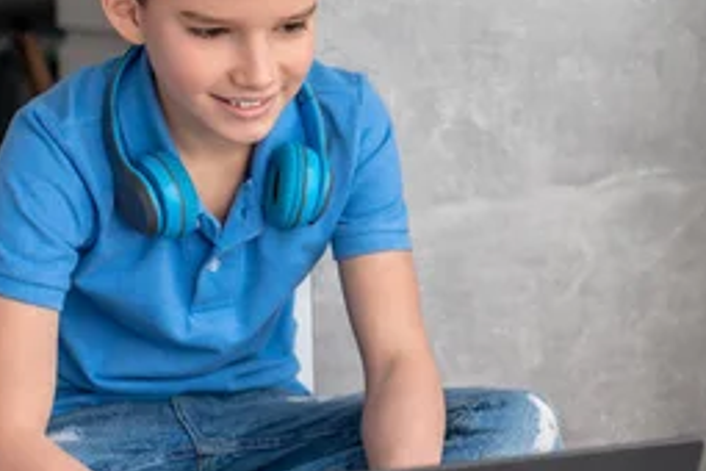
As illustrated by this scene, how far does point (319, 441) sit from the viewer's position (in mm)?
1306

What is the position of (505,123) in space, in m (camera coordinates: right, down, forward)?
(0.13, -0.10, 1.58)

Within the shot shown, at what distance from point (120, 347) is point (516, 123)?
0.47 meters

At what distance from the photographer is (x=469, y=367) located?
160 cm

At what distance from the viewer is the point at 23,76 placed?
3.26 meters

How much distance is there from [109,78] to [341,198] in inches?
7.2

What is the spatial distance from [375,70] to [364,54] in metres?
0.02

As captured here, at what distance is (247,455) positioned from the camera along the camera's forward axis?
4.25ft

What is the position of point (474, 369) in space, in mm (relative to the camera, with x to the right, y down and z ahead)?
(110, 121, 1599)

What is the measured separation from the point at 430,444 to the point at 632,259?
51cm

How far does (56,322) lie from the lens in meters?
1.17

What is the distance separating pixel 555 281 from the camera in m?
1.62

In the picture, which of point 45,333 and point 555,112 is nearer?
point 45,333

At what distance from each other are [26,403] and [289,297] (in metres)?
0.27

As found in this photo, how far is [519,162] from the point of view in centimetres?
159

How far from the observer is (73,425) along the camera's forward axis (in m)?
1.28

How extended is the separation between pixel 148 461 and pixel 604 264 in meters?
0.54

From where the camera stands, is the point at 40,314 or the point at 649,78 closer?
the point at 40,314

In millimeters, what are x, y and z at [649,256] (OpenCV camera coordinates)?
(273, 20, 1649)

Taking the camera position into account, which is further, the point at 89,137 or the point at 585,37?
the point at 585,37

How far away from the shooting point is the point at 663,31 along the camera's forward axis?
5.31ft
